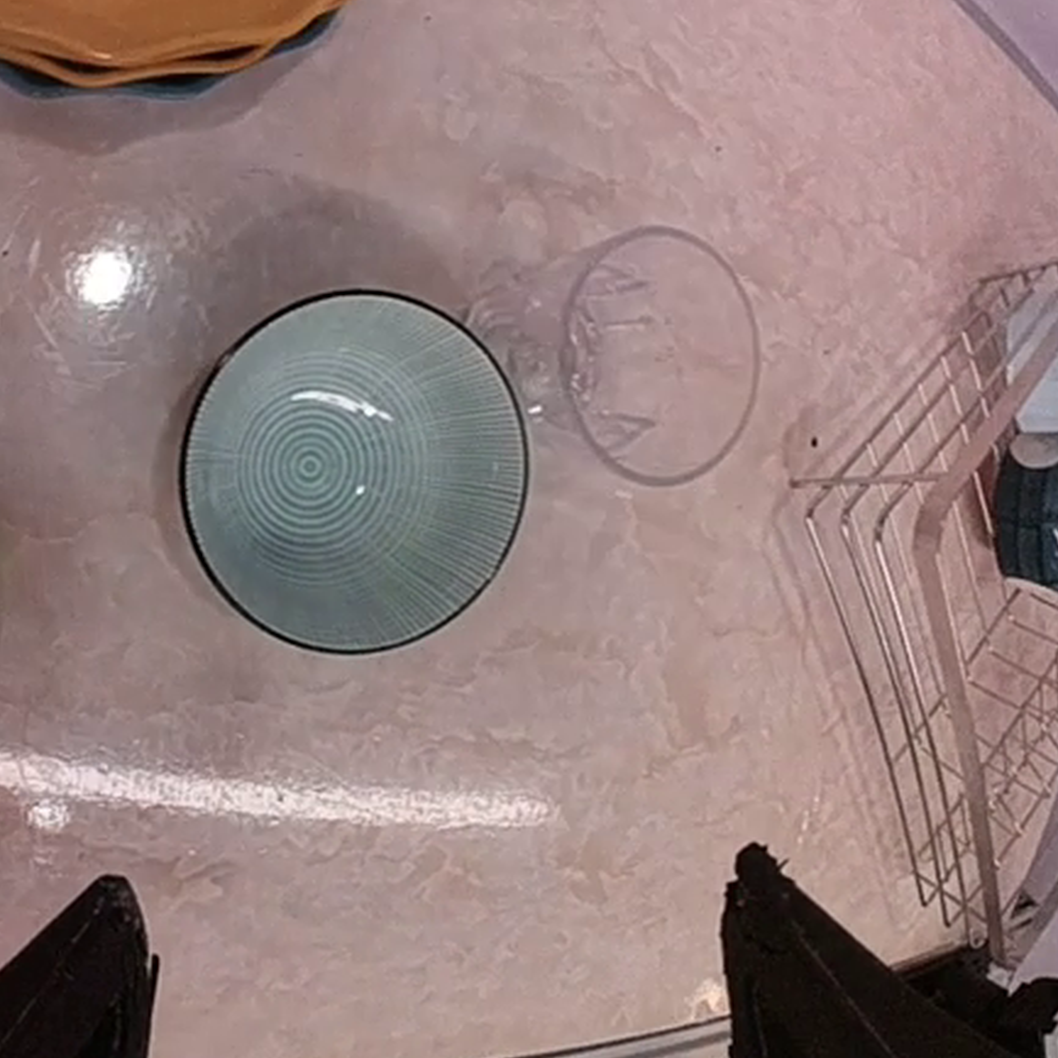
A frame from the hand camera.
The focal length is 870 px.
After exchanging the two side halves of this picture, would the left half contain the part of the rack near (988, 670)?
Yes.

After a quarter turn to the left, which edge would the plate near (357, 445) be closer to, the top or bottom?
Bottom.

